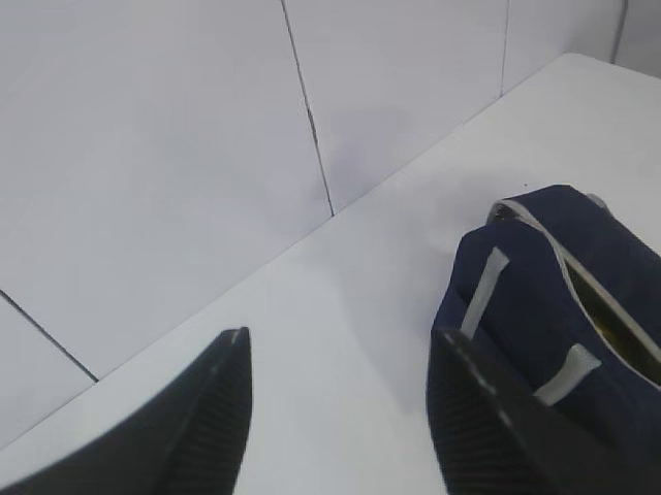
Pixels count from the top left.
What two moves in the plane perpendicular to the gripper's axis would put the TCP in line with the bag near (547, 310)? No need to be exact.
right by 16 centimeters, down by 12 centimeters
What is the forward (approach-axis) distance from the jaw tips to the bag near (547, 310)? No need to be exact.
25 centimeters
